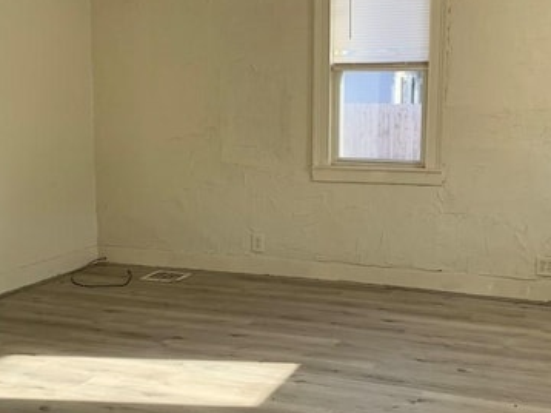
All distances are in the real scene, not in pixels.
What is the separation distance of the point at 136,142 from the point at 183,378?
8.71 ft

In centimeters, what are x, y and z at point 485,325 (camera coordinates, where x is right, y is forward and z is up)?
(124, 402, -70)

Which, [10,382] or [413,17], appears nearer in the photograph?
[10,382]

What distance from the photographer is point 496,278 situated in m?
4.57

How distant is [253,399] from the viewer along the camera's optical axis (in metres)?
3.12

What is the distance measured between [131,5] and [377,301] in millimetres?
2952

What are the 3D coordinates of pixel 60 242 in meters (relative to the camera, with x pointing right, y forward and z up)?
(-1.63, 5.45, -0.27)

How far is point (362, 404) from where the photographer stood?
304cm

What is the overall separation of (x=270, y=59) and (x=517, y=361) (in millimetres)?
2746

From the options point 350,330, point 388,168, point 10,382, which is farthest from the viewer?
point 388,168

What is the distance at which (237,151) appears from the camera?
5253 millimetres

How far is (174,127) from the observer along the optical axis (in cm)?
545

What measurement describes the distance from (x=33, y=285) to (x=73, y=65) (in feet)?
5.56

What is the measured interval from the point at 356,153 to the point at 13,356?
8.37 ft

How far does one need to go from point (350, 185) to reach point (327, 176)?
0.60ft

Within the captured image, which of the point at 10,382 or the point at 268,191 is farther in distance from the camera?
the point at 268,191

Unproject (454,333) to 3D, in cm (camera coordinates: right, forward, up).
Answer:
(102, 390, -72)

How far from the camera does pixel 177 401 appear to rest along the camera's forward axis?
10.3ft

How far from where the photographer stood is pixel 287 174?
511cm

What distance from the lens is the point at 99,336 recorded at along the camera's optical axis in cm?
403

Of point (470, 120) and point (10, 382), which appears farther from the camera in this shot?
point (470, 120)

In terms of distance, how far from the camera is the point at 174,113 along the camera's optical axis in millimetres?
5430

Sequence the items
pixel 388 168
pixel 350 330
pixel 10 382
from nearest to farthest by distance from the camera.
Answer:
pixel 10 382, pixel 350 330, pixel 388 168
